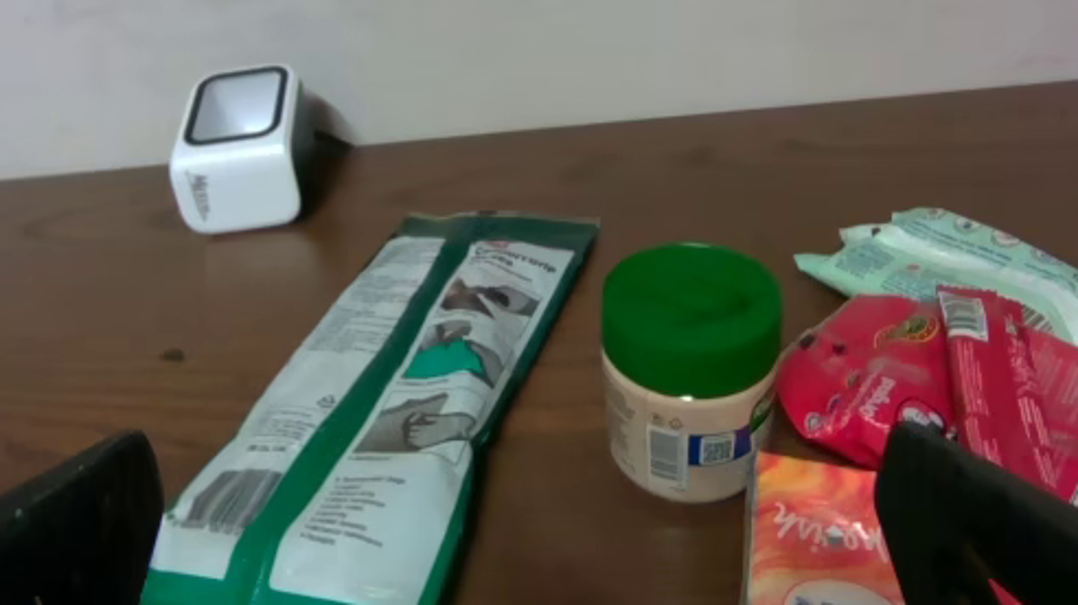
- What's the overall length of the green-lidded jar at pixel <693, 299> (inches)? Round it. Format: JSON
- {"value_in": 4}
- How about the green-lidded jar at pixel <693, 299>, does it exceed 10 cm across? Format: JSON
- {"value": false}
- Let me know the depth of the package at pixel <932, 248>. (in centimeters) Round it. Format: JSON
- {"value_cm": 36}
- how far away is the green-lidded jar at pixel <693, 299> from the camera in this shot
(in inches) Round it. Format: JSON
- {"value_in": 10}
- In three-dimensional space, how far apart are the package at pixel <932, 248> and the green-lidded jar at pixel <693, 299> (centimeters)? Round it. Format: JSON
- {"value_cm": 18}
